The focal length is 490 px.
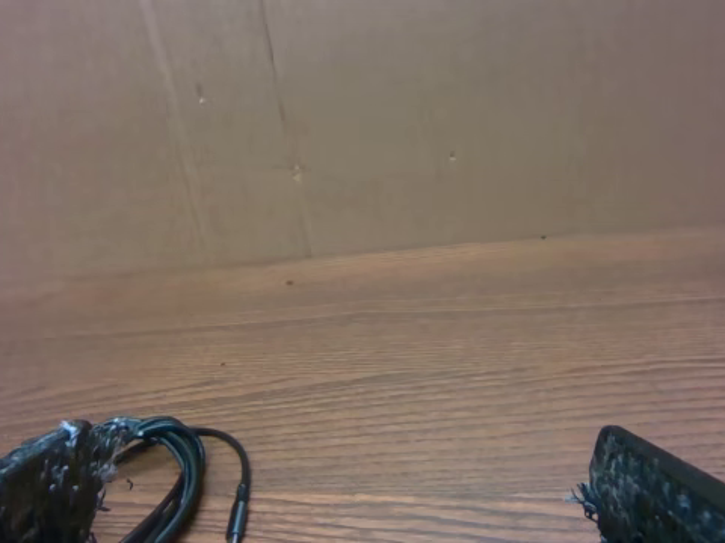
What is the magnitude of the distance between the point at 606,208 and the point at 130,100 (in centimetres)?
59.6

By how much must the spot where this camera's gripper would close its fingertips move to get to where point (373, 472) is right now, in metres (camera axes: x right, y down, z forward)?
(0.009, 0.098, 0.227)

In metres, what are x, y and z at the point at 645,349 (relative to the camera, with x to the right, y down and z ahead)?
(0.225, 0.062, 0.391)

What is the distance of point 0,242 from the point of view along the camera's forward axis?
71.7cm

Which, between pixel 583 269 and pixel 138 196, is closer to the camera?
pixel 583 269

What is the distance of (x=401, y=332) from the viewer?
0.47 meters

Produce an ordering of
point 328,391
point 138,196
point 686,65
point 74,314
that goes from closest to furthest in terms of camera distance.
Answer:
1. point 328,391
2. point 686,65
3. point 74,314
4. point 138,196

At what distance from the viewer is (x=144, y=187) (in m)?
0.65

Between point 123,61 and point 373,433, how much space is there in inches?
20.81

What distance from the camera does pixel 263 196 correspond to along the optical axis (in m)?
0.63

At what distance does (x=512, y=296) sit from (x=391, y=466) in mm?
240

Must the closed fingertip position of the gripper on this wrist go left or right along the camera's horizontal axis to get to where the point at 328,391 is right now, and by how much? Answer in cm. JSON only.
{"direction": "left", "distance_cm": 2.6}

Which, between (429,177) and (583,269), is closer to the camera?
(583,269)

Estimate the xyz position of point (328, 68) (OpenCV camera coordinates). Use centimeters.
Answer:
(-3.9, -23.3, 55.9)

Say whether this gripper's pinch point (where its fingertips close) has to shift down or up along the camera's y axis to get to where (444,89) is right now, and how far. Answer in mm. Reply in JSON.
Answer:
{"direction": "up", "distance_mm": 240}

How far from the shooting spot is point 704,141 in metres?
0.54

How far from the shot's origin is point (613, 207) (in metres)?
0.58

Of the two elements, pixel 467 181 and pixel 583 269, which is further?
pixel 467 181

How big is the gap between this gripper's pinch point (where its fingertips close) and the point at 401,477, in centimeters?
24.2

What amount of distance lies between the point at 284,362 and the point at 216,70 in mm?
361

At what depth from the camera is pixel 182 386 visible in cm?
43.9

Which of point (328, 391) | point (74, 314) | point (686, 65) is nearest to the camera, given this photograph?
point (328, 391)

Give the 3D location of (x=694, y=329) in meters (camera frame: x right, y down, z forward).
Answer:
(0.273, 0.048, 0.405)

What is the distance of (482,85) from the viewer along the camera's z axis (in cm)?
54.6

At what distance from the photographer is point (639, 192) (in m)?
0.57

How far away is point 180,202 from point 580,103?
1.663 feet

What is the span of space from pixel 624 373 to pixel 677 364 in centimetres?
4.0
